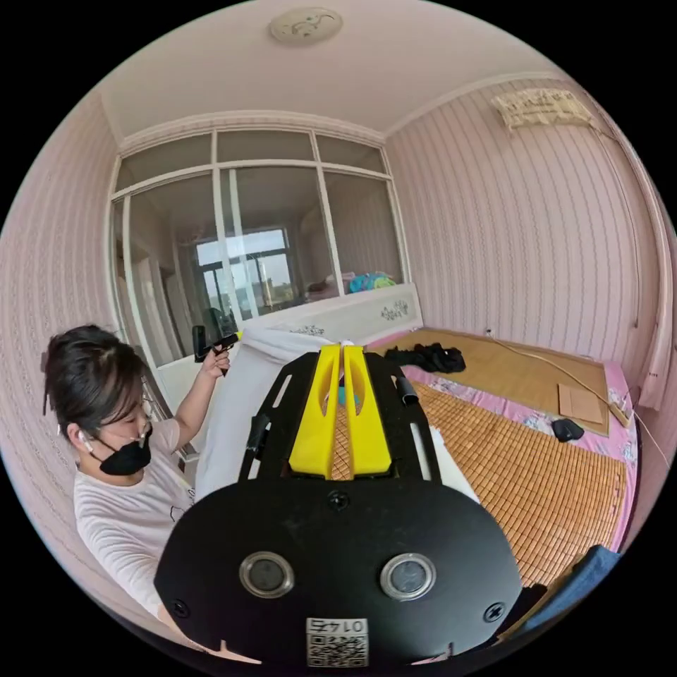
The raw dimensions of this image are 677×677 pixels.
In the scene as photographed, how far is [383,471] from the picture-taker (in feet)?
0.18

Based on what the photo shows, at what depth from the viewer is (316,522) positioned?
0.04 m

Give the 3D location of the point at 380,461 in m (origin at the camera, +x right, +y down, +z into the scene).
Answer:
(0.013, 0.038, 0.059)

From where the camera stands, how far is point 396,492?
45mm

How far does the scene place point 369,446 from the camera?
6.3 cm

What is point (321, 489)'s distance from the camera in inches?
1.83

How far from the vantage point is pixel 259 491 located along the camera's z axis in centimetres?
4.4

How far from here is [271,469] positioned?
0.06m

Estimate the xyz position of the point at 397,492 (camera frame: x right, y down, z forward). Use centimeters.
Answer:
(1.6, 4.1, 4.5)

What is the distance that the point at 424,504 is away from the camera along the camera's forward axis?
0.04 meters

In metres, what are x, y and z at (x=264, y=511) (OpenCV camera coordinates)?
(-0.020, 0.044, 0.040)

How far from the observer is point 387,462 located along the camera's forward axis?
5.8 cm
